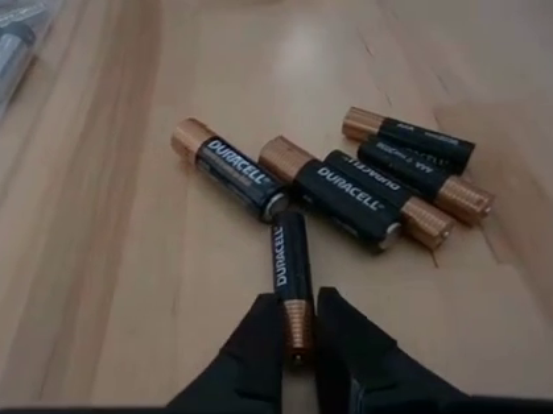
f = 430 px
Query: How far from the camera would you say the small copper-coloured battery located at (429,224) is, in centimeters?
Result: That's 11 centimeters.
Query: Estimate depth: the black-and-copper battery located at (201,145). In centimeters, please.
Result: 13 centimeters, roughly.
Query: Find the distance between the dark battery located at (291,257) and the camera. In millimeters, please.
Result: The dark battery located at (291,257) sits about 105 millimeters away.
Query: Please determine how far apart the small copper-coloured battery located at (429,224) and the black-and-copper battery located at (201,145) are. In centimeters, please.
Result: Best guess: 7 centimeters.
